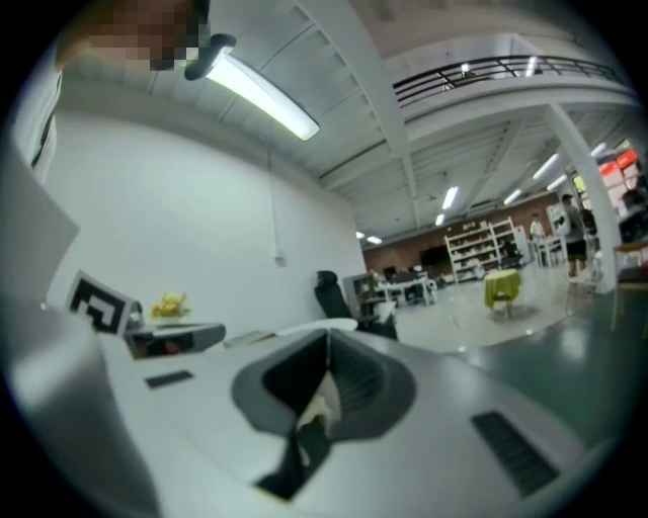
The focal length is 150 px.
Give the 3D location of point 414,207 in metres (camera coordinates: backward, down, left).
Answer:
(-3.539, -1.215, -2.240)

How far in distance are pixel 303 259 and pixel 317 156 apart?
4.534 feet

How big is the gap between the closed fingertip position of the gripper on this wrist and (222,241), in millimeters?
1046

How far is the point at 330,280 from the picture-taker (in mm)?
1521

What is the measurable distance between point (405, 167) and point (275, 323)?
257.0 centimetres

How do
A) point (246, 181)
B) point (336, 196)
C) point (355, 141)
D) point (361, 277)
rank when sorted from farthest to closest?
point (336, 196)
point (361, 277)
point (355, 141)
point (246, 181)

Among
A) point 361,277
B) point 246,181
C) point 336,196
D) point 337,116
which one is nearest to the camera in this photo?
point 246,181

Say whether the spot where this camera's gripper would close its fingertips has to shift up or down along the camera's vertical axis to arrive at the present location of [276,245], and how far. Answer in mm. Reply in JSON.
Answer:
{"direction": "up", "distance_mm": 135}

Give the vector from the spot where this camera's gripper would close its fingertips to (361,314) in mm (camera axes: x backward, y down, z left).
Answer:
(-1802, 731, -457)

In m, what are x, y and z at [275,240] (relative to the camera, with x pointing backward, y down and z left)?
(-1.273, -0.126, 0.449)

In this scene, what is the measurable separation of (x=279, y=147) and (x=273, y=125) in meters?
0.292

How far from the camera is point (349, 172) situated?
6.496 ft

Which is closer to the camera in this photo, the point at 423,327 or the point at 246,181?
the point at 246,181

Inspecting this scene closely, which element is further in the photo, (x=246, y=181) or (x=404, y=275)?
(x=404, y=275)

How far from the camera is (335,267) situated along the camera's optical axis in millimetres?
1976

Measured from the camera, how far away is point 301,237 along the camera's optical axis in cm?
155.8

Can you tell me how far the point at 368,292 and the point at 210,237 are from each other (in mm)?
2150

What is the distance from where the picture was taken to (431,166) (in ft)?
7.204

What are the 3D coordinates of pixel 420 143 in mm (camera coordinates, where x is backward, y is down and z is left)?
(-1437, -1363, -1130)

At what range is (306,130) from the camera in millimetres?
1047

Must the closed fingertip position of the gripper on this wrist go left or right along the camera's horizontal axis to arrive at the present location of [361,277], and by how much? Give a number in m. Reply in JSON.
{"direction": "right", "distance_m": 0.521}

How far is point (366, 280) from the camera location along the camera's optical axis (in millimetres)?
2358

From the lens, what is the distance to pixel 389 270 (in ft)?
15.884

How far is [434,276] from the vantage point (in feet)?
14.709

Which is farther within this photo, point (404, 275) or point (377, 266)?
point (377, 266)

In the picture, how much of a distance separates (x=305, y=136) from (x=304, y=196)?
0.743 meters

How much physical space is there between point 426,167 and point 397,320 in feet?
10.360
